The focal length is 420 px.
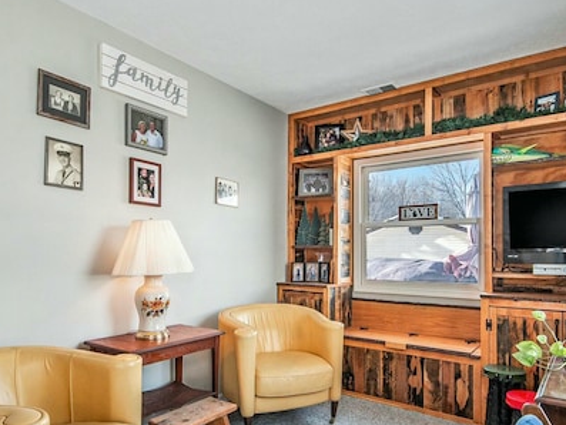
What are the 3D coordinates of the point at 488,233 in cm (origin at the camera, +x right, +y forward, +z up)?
(156, 318, -16)

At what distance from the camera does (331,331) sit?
9.90 feet

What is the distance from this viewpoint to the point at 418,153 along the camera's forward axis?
150 inches

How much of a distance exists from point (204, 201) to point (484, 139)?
2.22 metres

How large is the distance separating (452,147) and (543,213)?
925 millimetres

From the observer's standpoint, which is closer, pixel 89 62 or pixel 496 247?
pixel 89 62

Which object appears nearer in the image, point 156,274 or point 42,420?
point 42,420

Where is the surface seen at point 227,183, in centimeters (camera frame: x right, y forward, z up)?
(-47, 360, 24)

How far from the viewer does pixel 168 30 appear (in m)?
2.82

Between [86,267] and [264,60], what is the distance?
193cm

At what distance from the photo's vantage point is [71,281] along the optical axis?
2.45 meters

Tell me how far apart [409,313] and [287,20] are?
2.53m

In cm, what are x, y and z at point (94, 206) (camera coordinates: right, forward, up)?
(-117, 262, 3)

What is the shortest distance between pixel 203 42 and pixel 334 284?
2260mm

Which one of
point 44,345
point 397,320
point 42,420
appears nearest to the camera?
point 42,420

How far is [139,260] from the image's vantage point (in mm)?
2474

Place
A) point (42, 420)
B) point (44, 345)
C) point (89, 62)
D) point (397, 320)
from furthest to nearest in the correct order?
point (397, 320), point (89, 62), point (44, 345), point (42, 420)

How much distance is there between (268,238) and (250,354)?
5.11 feet

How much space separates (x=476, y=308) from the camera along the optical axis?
335cm

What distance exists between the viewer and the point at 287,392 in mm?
2713

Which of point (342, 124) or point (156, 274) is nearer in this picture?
point (156, 274)

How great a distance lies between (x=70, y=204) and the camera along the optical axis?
249 cm

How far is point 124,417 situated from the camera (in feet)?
6.07
